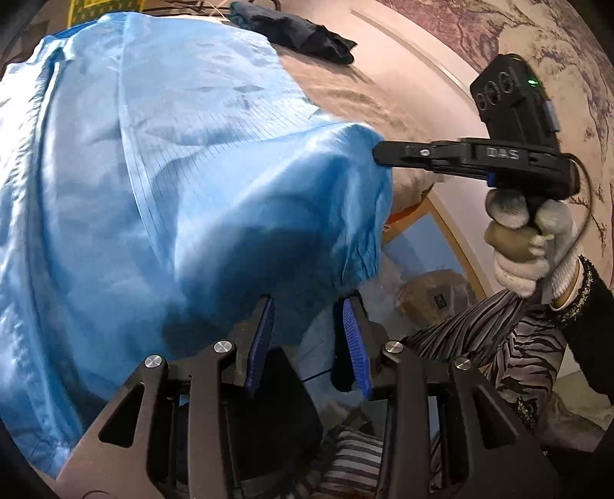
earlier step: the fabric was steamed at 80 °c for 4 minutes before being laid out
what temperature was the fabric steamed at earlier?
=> it was steamed at 80 °c.
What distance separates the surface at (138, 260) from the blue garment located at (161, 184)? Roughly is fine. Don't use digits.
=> fifty-two millimetres
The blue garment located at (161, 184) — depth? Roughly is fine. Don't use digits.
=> one hundred twenty-seven millimetres
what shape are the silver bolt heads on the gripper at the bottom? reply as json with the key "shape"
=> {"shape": "round"}
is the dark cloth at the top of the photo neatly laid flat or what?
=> no, bunched up
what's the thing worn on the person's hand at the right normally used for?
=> it's a glove, used to cover and protect the hand.
